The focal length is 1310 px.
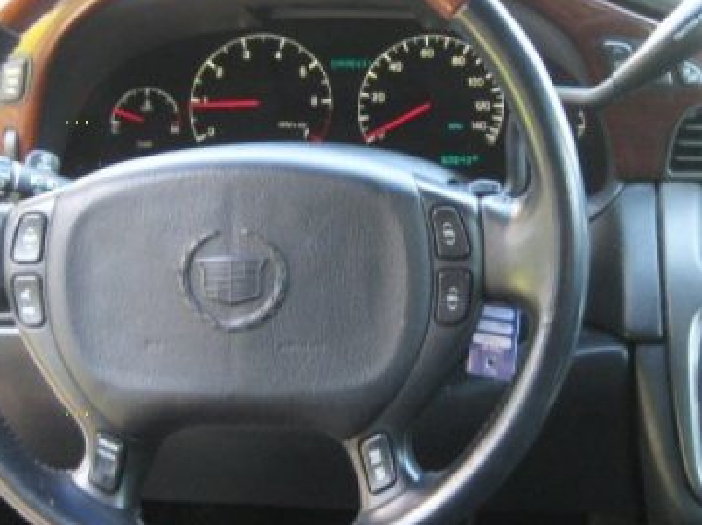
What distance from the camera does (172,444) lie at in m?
1.92

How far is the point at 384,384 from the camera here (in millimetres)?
1425

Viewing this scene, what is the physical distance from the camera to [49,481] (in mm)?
1405

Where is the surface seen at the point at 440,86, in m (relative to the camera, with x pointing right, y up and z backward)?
(0.12, 0.24, -1.79)

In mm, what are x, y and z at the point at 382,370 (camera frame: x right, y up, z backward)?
(34, -117, -1422)

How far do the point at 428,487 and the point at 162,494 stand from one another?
793 mm

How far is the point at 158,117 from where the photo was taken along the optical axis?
6.32ft

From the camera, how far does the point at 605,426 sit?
177 centimetres

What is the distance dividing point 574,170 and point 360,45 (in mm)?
605

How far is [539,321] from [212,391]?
0.38m

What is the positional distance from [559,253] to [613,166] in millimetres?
449

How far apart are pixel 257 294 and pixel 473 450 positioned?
0.97 feet

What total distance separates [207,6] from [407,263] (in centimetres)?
59

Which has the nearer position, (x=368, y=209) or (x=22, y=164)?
(x=368, y=209)

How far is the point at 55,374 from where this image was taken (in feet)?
4.98

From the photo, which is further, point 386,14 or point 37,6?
point 386,14

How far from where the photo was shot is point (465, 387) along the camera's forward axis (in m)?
1.70

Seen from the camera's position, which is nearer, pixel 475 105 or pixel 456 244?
pixel 456 244

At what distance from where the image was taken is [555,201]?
131 centimetres

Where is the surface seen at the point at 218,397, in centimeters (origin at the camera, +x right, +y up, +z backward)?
(-15, -15, -146)

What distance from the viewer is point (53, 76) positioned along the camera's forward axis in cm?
185
